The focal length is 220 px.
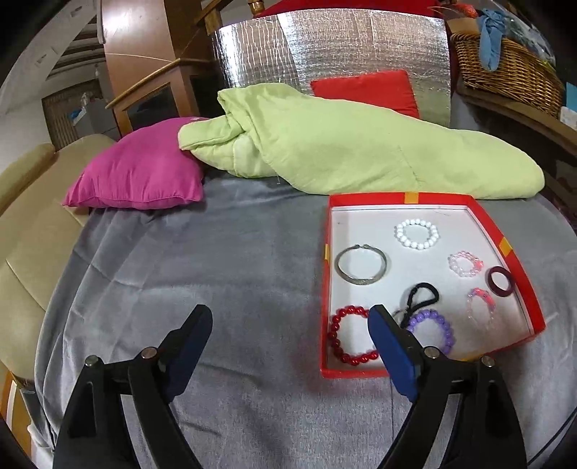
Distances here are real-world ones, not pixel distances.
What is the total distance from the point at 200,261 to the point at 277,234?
13.1 cm

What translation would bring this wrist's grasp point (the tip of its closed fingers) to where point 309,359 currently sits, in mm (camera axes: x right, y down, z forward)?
(21, 73, 64)

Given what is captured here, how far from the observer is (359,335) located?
0.199 meters

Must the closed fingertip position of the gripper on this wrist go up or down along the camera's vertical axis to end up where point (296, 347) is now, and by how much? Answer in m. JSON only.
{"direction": "down", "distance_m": 0.065}

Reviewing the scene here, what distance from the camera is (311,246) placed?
31.3cm

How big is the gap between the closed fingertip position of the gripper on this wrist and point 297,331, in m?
0.105

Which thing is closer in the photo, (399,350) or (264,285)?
(399,350)

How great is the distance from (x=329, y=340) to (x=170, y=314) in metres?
0.210

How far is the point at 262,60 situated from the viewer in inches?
26.37

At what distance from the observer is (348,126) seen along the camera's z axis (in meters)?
0.336

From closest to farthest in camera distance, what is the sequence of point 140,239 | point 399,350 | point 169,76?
point 399,350 < point 140,239 < point 169,76

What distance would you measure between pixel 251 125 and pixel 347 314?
353 mm

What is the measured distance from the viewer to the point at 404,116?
35.1 centimetres

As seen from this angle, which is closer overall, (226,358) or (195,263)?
(226,358)

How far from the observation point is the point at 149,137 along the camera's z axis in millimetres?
435

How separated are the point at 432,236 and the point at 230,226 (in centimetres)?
33.7

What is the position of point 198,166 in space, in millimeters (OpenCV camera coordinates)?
(-198, -180, 442)

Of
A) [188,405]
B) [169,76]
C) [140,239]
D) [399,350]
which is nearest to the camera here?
[399,350]

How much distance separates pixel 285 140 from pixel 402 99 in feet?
2.173

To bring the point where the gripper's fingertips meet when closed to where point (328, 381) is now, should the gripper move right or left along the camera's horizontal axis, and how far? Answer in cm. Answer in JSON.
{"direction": "right", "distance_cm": 3.7}

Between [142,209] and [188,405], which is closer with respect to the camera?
[188,405]

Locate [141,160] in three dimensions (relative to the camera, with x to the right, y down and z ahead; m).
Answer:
(-0.337, -0.199, 0.398)

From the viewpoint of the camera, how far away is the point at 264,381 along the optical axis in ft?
0.601

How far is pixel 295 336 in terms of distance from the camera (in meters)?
0.216

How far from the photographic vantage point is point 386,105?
66.0cm

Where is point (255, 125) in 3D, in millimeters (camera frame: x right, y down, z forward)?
(-59, -221, 354)

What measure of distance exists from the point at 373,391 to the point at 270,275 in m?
0.187
